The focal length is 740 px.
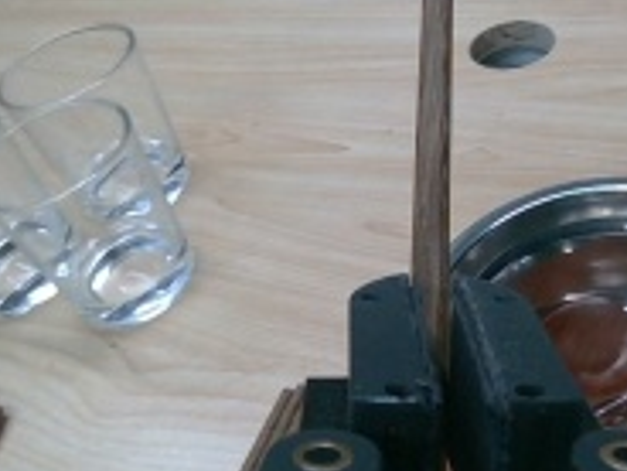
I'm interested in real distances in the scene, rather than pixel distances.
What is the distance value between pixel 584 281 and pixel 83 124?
0.767 feet

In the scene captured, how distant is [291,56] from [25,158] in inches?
7.80

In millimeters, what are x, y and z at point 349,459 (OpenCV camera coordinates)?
(3, 21, 67)

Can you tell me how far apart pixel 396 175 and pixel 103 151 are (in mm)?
143

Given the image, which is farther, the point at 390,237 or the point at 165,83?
the point at 165,83

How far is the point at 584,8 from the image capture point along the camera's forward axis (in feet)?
1.446

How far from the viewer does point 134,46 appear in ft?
1.233

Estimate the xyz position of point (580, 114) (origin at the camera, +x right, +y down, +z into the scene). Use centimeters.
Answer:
(13.7, -6.2, 37.5)

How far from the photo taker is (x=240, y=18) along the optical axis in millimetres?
552

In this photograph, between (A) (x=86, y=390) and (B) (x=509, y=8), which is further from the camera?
(B) (x=509, y=8)

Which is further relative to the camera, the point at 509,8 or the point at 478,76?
the point at 509,8

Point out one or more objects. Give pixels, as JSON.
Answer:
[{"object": "single dark wooden chopstick", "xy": [431, 100]}]

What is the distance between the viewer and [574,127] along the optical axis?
0.370 m

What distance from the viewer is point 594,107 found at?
0.376 meters

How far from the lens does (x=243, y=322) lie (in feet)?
1.115

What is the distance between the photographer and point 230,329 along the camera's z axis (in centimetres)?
33.9

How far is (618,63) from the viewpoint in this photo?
1.300ft

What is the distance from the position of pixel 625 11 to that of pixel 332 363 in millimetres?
279
